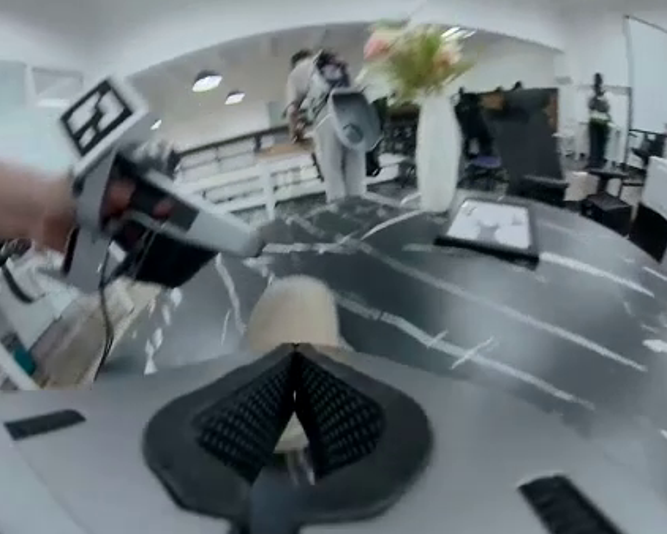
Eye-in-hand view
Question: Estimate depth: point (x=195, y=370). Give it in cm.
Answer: 21.4 cm.

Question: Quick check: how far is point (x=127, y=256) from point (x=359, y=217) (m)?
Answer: 0.423 m.

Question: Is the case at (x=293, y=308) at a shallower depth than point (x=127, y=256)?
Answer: Nope.

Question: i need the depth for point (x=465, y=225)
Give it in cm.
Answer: 37.9 cm.

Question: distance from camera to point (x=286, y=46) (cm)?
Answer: 300.4 cm.

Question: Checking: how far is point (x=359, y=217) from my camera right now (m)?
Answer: 0.493 m.

